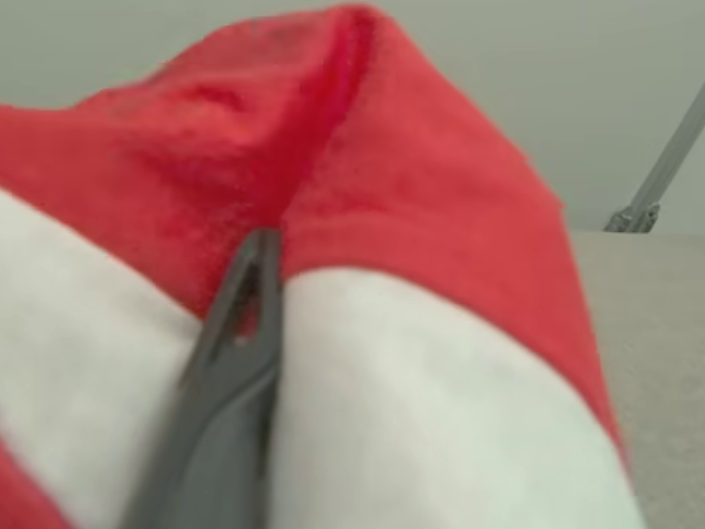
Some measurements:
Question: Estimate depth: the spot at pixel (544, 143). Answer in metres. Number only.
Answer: 0.982

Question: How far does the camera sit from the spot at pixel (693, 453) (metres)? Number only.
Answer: 0.350

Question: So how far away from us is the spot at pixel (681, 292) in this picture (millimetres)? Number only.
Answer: 502

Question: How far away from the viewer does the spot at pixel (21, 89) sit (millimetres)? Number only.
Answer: 543

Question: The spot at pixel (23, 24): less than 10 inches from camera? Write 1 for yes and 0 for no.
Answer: 0

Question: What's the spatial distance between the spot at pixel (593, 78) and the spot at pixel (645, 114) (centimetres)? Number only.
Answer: 15.3

